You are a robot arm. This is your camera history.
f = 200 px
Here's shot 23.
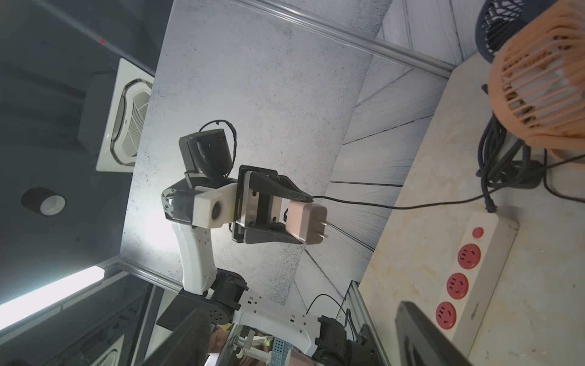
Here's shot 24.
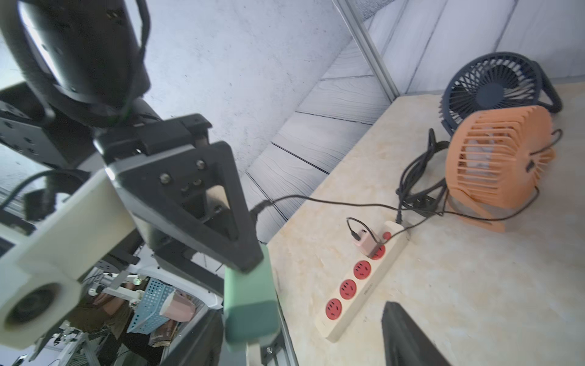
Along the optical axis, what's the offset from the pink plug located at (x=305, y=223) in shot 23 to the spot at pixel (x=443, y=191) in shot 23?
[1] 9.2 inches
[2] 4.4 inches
[1]
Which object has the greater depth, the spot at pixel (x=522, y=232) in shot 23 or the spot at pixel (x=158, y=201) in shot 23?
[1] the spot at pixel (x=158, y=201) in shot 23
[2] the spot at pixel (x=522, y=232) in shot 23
[1]
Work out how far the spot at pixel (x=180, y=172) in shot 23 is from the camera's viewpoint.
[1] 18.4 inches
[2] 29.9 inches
[2]
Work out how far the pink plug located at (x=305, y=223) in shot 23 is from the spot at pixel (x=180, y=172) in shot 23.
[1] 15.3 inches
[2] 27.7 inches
[2]
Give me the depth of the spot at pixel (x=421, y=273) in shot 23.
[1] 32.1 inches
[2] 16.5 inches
[2]
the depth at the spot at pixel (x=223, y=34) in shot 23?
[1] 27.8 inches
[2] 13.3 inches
[1]
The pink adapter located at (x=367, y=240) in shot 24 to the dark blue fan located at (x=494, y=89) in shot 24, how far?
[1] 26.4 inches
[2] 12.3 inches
[2]
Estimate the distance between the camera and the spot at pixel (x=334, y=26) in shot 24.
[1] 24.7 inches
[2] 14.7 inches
[1]
